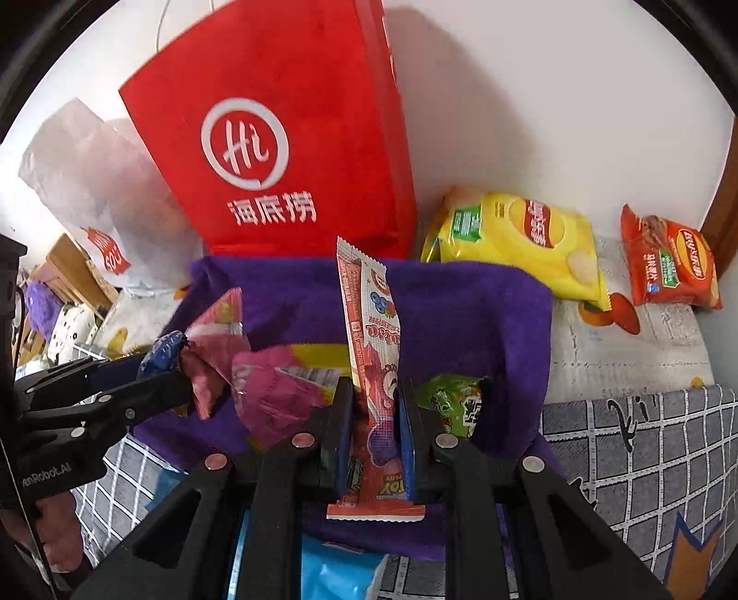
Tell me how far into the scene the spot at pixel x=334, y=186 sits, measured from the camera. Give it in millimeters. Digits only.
194
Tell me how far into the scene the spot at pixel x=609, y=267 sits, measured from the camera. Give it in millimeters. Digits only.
242
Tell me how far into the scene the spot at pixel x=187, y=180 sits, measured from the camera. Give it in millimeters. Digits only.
205
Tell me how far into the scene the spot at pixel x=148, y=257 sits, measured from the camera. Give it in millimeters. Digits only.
261
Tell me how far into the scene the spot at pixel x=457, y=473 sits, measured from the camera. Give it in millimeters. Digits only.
64
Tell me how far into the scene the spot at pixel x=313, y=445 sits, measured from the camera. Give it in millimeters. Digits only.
75
